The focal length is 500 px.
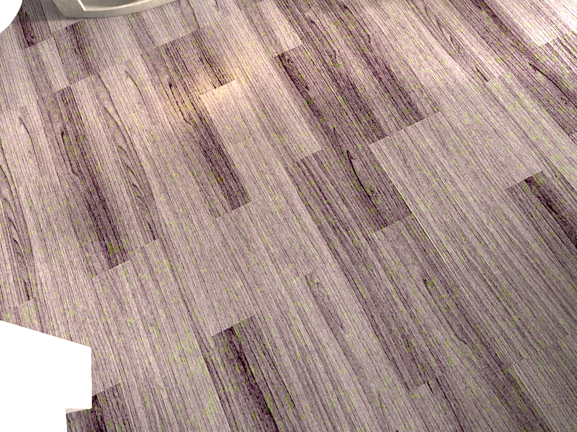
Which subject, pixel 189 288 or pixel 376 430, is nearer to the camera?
pixel 376 430

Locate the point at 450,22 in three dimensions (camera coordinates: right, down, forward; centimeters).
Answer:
(51, -55, 156)

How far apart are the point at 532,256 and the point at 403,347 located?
397mm

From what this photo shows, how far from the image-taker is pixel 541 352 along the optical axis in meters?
1.14

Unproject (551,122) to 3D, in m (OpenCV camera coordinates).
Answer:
(0.73, -0.21, 1.38)

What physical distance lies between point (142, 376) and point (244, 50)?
1.01 m

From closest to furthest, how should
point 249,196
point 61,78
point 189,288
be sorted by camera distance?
point 189,288 → point 249,196 → point 61,78

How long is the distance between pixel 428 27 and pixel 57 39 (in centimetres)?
124

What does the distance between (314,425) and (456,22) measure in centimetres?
124

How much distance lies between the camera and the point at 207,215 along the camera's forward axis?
4.51 feet

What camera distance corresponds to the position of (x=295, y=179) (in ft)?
4.57

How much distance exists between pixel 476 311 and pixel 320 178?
0.52m

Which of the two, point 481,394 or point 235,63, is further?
point 235,63

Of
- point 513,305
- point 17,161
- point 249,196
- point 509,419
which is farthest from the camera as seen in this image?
point 17,161

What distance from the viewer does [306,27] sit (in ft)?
5.30

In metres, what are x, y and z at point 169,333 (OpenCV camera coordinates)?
(-0.30, 0.34, 1.25)

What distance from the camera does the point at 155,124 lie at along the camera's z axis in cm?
152

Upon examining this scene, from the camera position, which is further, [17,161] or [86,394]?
[17,161]

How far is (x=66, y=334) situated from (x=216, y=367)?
41cm

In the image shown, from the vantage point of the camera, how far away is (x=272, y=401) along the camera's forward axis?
116 cm

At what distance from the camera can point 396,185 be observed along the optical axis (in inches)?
53.3

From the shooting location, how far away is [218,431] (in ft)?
3.76

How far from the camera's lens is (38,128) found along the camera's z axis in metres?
1.56
